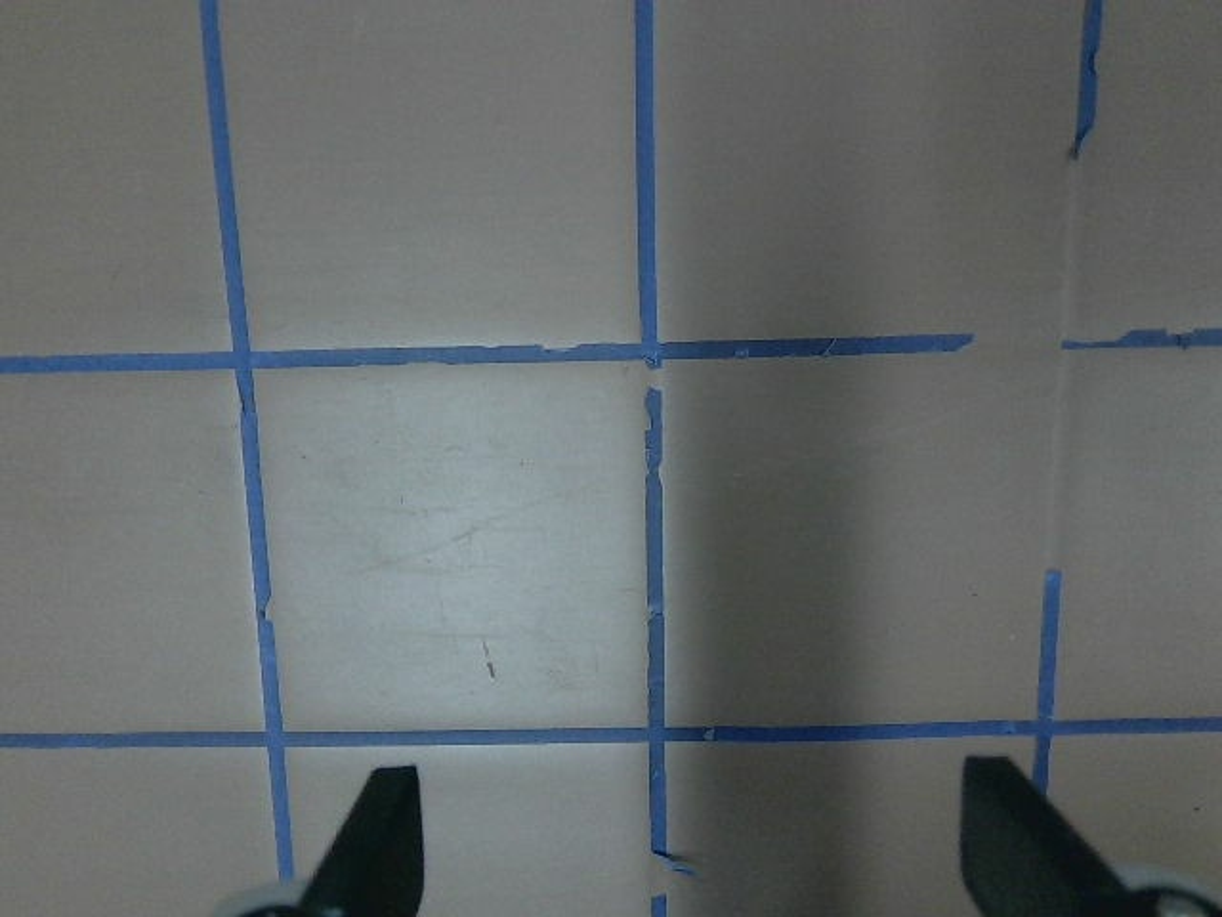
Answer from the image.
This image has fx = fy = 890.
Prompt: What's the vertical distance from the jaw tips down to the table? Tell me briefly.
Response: The tool tip's height over the table is 37.1 cm.

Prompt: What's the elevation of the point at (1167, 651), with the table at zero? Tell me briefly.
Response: Measured up from the table, the point at (1167, 651) is at 0.0 cm.

